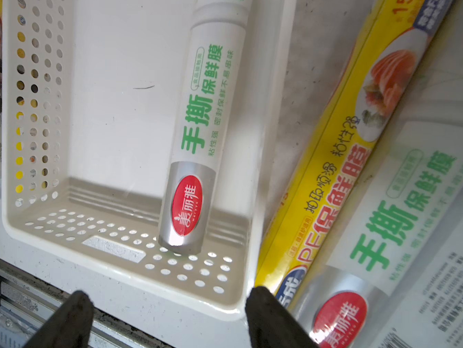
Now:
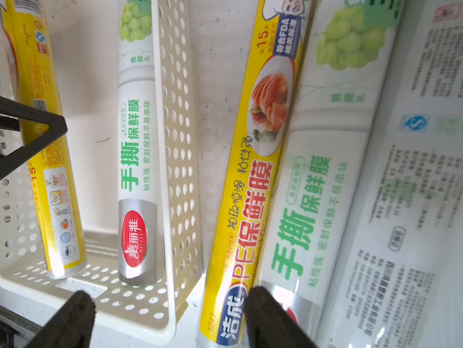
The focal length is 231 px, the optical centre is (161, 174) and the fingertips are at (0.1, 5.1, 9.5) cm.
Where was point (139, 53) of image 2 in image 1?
out of view
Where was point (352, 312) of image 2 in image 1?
[428, 308]
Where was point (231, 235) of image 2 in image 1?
[307, 218]
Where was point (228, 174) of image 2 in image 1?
[314, 154]
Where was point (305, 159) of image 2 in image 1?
[424, 154]
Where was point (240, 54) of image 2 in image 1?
[342, 18]
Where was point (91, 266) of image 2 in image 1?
[116, 226]
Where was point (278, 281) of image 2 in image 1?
[355, 271]
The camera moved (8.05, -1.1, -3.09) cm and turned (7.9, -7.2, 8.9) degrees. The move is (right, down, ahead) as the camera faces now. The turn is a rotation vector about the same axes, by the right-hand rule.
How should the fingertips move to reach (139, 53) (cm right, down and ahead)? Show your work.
In image 1: out of view, so can't triangulate
Depth by eye ≈ 21.5 cm
Right of the camera ≈ -2.0 cm
Down from the camera ≈ -10.5 cm
From the fingertips = (right, down, depth) - fingertips = (-2.0, -10.5, 21.5) - (0.1, 5.1, 9.5) = (-2.1, -15.6, 12.0) cm
Would closing now pinch that exact spot? no
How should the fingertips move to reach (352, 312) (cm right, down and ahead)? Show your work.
In image 1: (428, 308)
Lens distortion: small
Corrected for the turn = (428, 308) rotated by (-7.9, 7.2, -8.9) degrees = (569, 327)
Disparity in x = 569 - 352 = 217 px
Pixels from centre = 569 - 161 = 408 px
Depth = (focal length * move right - pixels from centre * move ahead) / disparity = (231 * 8.05 - 408 * (-3.09)) / 217 = (1859.55 - (-1260.72)) / 217 = 3120.27 / 217 = 14.4 cm
Right of the camera ≈ 12.0 cm
Down from the camera ≈ 8.0 cm
From the fingertips = (right, down, depth) - fingertips = (12.0, 8.0, 14.4) - (0.1, 5.1, 9.5) = (11.9, 2.9, 4.9) cm
Would closing now pinch that exact spot? no
